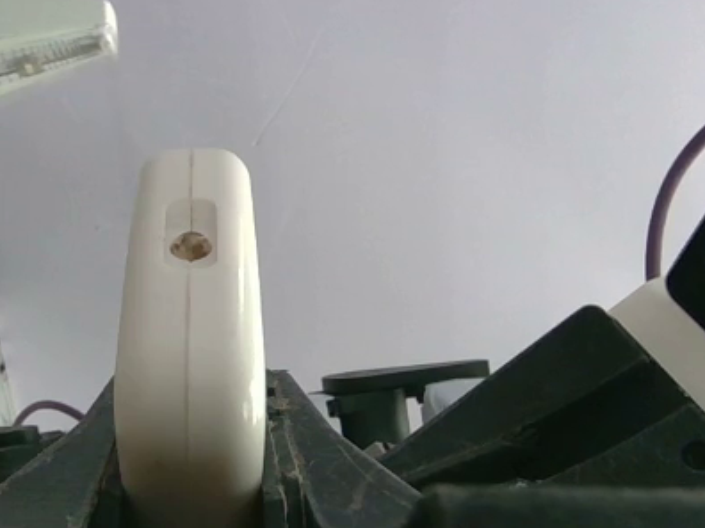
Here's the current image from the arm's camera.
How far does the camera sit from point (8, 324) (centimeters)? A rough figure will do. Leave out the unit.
77
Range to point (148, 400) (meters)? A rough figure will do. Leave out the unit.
0.08
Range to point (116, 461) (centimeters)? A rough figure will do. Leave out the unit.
9
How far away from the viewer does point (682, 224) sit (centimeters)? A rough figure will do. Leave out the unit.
87
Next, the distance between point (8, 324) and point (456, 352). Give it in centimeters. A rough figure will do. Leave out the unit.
49
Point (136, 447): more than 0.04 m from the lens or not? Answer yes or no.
yes
